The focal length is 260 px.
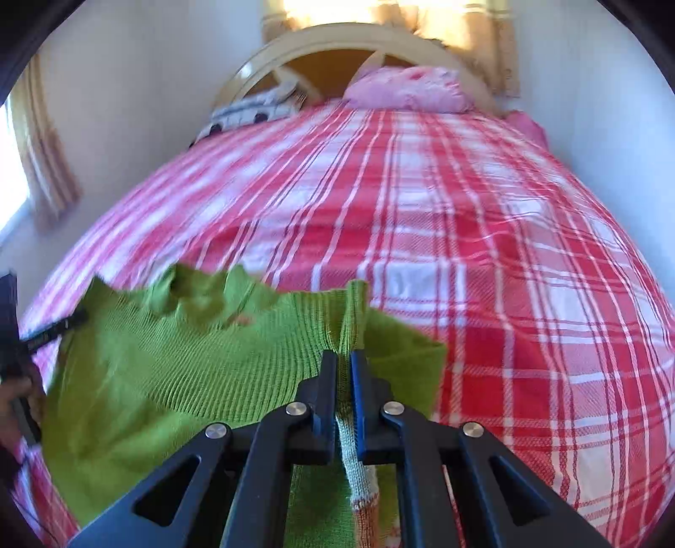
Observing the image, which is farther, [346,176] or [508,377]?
[346,176]

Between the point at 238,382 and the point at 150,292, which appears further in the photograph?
the point at 150,292

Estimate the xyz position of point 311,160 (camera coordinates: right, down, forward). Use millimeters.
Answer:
(-58, -264, 477)

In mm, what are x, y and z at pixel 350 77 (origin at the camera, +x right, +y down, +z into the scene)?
(58, -1217, 1109)

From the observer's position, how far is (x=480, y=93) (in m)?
0.971

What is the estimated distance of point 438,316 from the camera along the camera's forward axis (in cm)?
19.0

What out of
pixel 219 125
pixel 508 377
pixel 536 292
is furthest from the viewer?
pixel 219 125

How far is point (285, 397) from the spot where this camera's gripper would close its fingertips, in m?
0.053

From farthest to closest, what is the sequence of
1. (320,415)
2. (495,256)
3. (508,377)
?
(495,256) > (508,377) > (320,415)

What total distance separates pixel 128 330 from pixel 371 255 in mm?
280

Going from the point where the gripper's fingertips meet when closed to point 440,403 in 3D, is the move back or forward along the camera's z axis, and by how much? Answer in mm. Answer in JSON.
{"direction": "forward", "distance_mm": 21}

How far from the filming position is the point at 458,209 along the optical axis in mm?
287

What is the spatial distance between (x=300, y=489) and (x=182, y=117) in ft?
7.453

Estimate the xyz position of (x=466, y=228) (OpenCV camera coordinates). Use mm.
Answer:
(141, -69, 259)

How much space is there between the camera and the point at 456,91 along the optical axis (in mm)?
753

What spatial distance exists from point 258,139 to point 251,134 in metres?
0.178

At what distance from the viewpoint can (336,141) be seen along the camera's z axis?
1.825ft

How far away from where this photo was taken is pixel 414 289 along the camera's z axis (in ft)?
0.686

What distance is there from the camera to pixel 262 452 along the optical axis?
56 mm

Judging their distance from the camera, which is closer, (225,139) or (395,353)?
(395,353)

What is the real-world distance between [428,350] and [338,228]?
179mm

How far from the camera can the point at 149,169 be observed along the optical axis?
1427mm

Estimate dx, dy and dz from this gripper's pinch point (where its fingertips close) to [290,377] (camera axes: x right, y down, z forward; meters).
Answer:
(-0.034, 0.022, 0.034)

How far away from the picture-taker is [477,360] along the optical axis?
16.4 centimetres

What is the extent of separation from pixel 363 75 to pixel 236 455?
1.572 metres

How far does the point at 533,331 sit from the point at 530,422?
7.8 centimetres

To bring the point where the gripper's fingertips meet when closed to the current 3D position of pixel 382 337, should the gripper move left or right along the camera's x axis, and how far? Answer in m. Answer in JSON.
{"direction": "right", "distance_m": 0.027}
